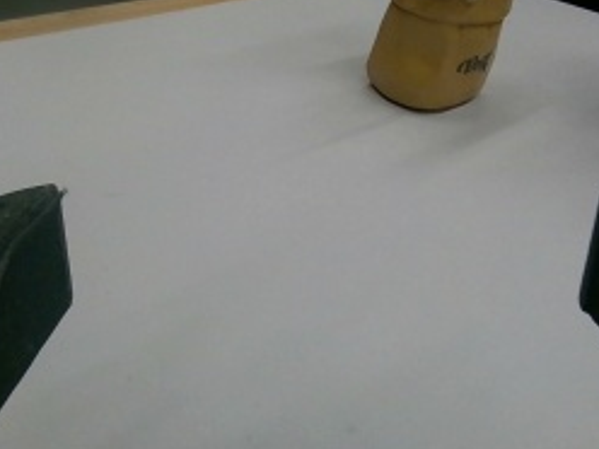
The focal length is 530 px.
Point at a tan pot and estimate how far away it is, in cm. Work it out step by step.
Pixel: (433, 49)
Opposite edges: (384, 16), (494, 53)
Span in pixels = sqrt((494 - 384)^2 + (53 - 16)^2) = 116 px
True span: about 7.4 cm
Distance from the camera = focal length * true span / span in pixels = 530 * 7.4 / 116 = 33.8 cm
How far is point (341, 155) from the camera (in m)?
0.294
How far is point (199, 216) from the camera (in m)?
0.244
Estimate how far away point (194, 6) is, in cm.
51.4
